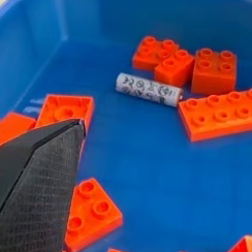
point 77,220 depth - 210 millimetres
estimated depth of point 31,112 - 280 millimetres
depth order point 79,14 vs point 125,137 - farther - point 79,14
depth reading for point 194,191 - 231 millimetres
